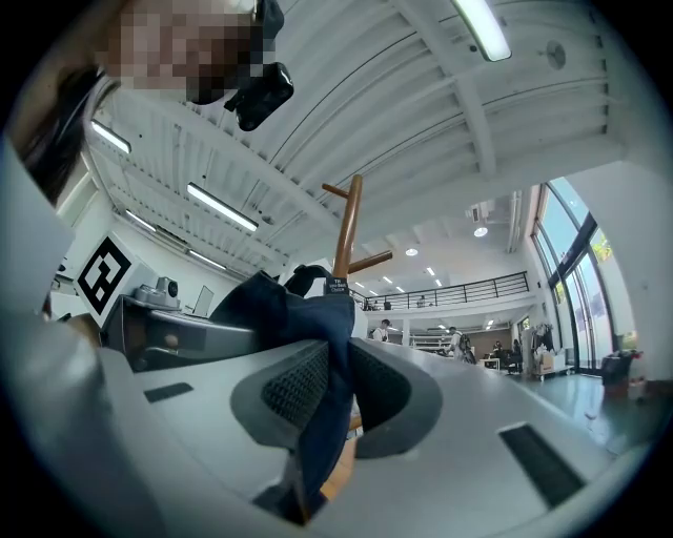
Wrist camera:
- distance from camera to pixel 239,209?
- 8.0 feet
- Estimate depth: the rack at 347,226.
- 1.1 feet
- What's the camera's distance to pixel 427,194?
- 5.2 feet
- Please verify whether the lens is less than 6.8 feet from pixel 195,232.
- no
